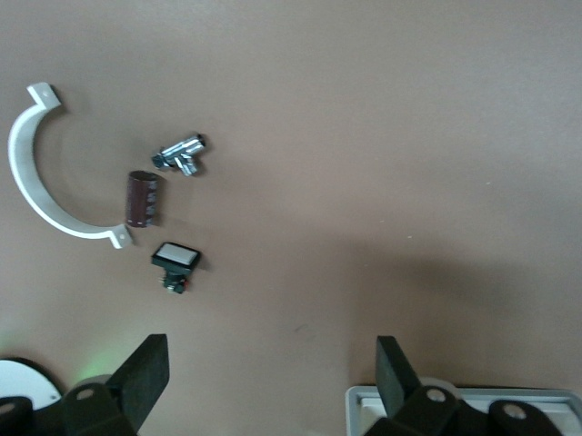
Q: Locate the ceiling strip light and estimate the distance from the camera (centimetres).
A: No ceiling strip light in view, so I can't say.
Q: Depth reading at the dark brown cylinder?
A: approx. 39.6 cm
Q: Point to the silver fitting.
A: [181, 155]
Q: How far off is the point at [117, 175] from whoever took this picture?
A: approx. 41.7 cm
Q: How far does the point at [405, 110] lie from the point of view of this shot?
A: approx. 34.5 cm
